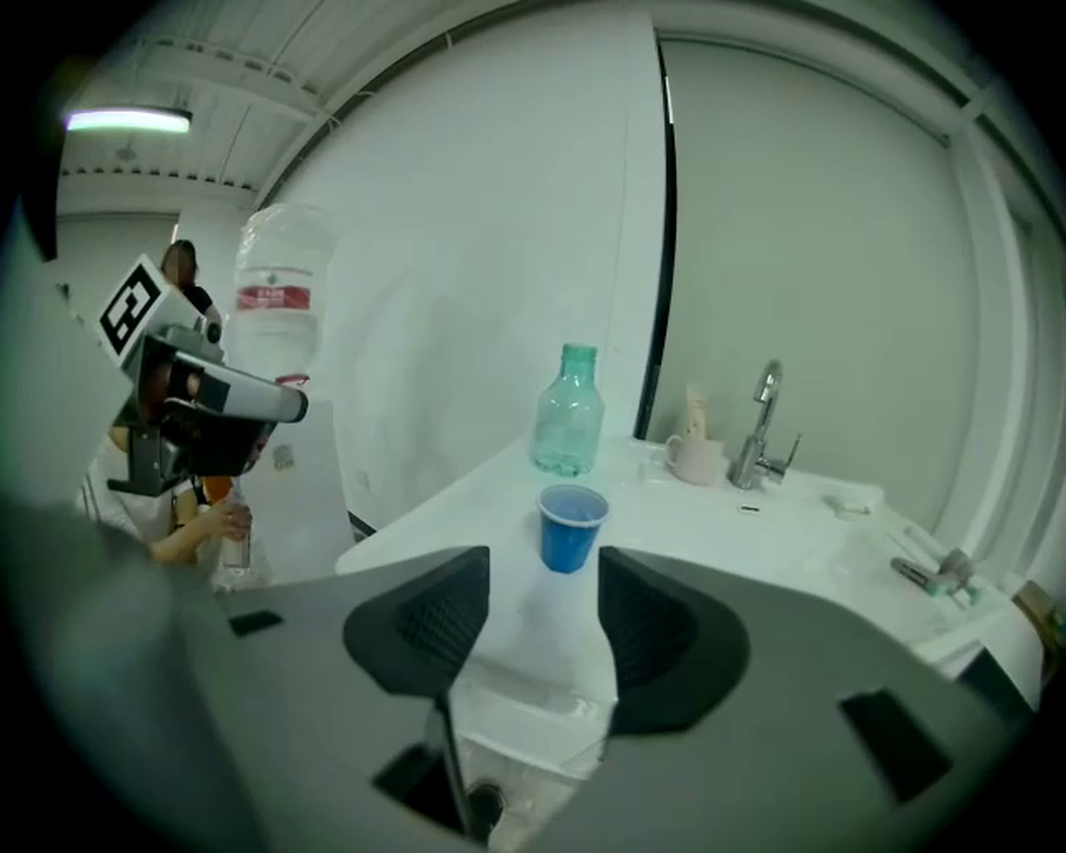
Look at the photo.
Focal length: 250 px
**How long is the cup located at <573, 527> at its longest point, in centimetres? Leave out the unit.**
9.4

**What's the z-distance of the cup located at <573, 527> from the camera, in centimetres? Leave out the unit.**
22.4

